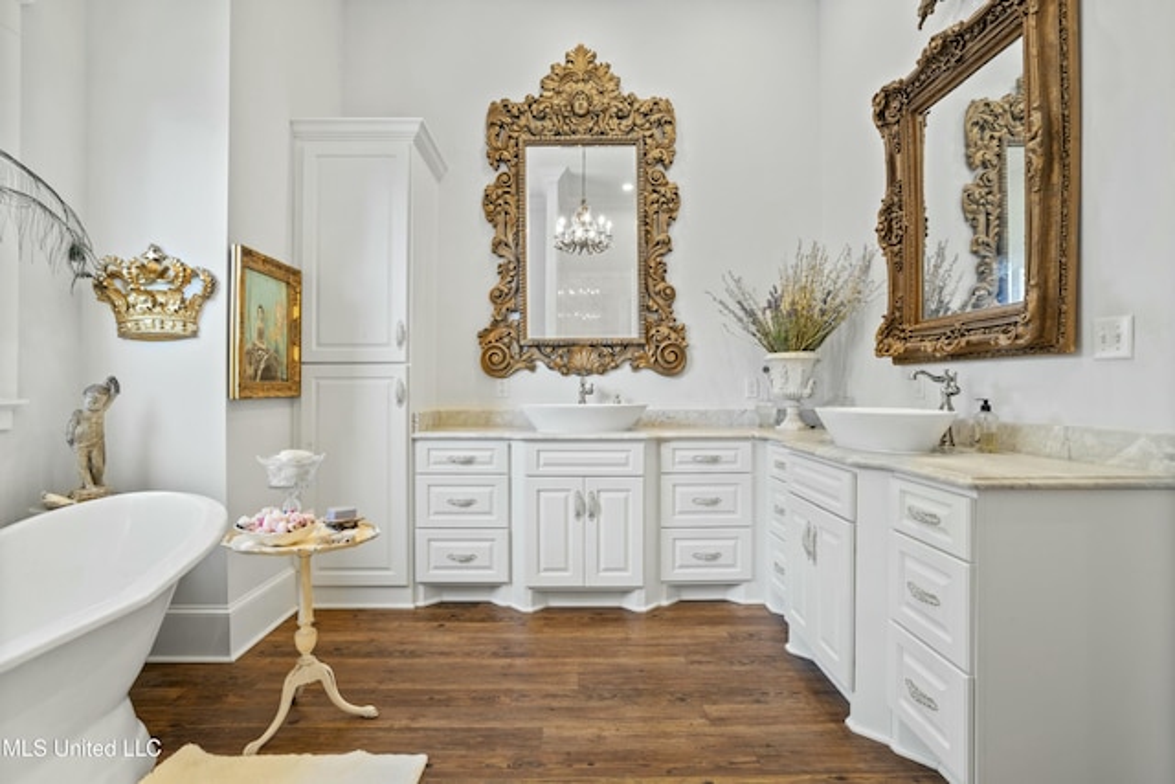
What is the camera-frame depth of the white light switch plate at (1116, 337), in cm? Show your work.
Edges: (1113, 315), (1113, 359)
Physical span across the line of sight ≈ 12.7 cm
Span in pixels = 359 - 315 = 44 px
Focal length ≈ 580 px
Depth = focal length × physical span / span in pixels = 580 × 12.7 / 44 = 167.4 cm
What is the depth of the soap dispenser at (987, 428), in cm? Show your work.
Edges: (984, 398), (986, 452)
Physical span across the line of sight ≈ 19.3 cm
Span in pixels = √((986 - 984)² + (452 - 398)²) = 54 px
Depth = focal length × physical span / span in pixels = 580 × 19.3 / 54 = 207.3 cm
